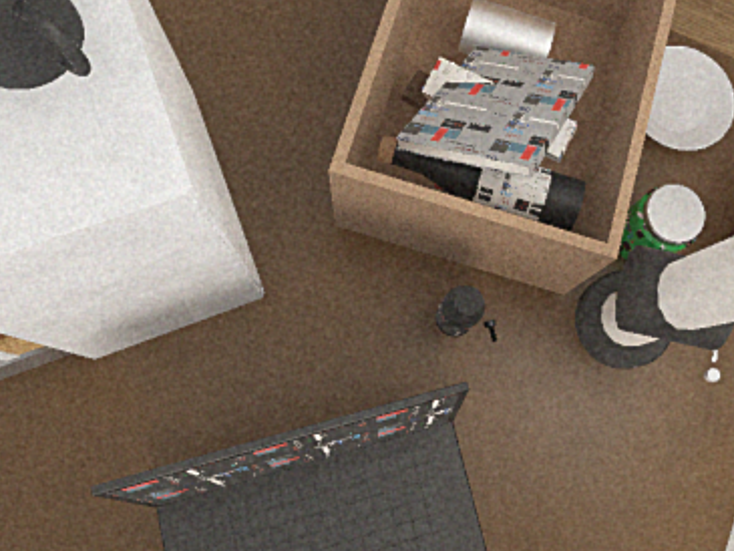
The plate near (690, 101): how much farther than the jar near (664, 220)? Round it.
around 6 in
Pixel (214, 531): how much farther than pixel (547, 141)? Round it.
around 5 in
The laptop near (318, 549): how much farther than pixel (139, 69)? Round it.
around 14 in
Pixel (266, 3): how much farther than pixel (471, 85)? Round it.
around 7 in
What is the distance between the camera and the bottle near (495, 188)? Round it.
around 34 in
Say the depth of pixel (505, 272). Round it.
around 39 in
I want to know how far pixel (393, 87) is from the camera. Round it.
around 41 in
